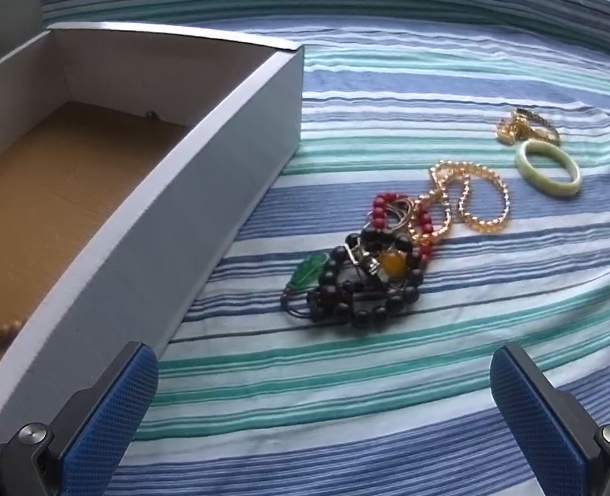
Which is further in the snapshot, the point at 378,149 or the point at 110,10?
the point at 110,10

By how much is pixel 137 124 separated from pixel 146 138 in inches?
1.22

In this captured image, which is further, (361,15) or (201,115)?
(361,15)

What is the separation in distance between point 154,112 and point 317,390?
0.32 m

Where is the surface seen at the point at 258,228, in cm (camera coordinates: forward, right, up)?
(30.8, -3.5, 1.5)

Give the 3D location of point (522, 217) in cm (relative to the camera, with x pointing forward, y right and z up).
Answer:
(32.5, 19.2, 2.6)

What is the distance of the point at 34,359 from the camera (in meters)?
0.13

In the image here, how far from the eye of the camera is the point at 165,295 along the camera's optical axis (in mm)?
227

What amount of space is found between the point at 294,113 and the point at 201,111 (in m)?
0.10

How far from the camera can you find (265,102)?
0.879 ft

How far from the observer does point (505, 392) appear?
9.9 centimetres

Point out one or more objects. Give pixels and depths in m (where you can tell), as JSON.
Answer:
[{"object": "striped cloth", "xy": [458, 456], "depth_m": 0.204}, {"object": "open white box", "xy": [219, 164], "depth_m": 0.239}, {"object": "pale green bangle", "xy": [548, 168]}, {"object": "amber bead string", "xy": [471, 197]}]

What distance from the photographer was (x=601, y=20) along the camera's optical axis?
621 mm

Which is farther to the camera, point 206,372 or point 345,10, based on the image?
point 345,10

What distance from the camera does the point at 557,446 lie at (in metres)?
0.07

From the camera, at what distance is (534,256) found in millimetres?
298

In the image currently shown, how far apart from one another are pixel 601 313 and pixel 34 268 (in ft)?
1.48

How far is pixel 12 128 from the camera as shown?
1.178 feet
